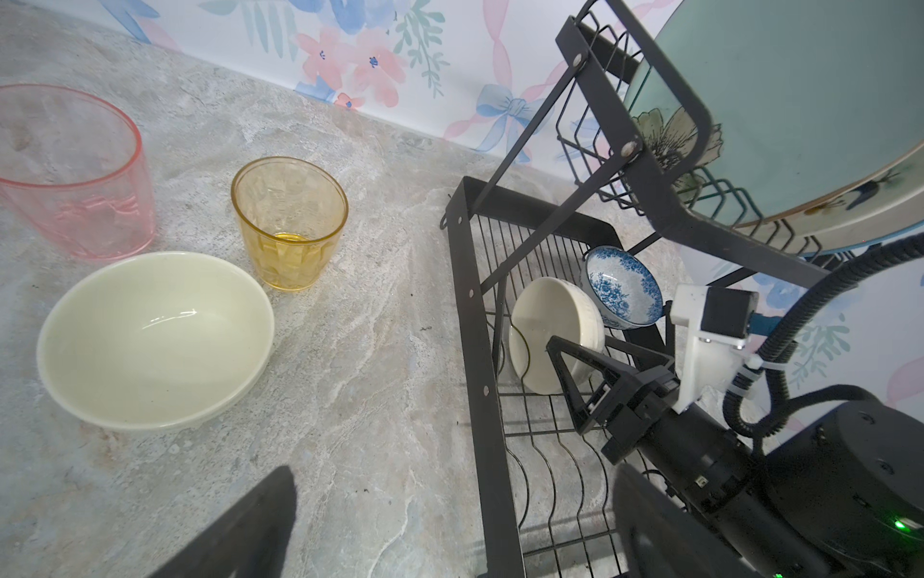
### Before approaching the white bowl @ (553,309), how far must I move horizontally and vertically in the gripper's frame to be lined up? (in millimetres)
Move 108 mm right and 78 mm down.

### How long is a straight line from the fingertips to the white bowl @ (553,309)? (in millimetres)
My estimate: 272 mm.

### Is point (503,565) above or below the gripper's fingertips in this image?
Point (503,565) appears below the gripper's fingertips in the image.

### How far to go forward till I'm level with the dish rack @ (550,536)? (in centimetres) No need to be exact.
12 cm in the pointing direction.

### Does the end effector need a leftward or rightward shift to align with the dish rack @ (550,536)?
Right, as far as I can tell.

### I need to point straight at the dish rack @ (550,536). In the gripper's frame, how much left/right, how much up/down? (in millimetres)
Go 95 mm right and 249 mm down.

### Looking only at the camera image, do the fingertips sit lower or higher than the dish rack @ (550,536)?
In the camera image, the fingertips appear higher than the dish rack @ (550,536).

